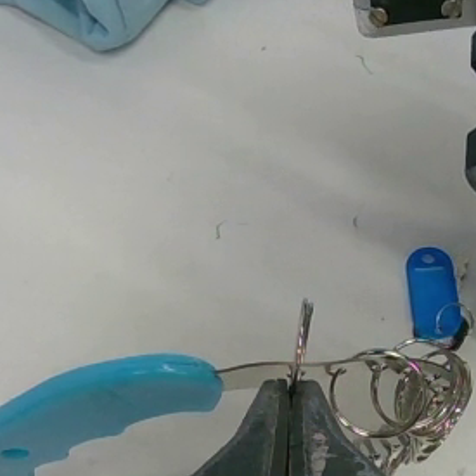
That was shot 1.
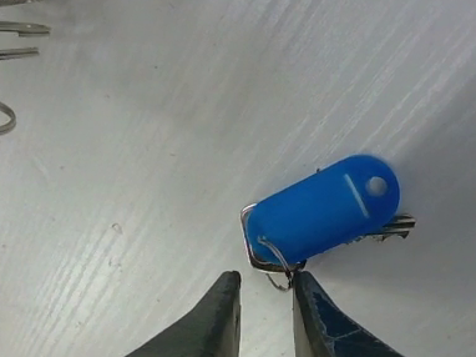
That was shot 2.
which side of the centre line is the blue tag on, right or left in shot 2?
right

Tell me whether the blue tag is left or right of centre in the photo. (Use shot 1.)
right

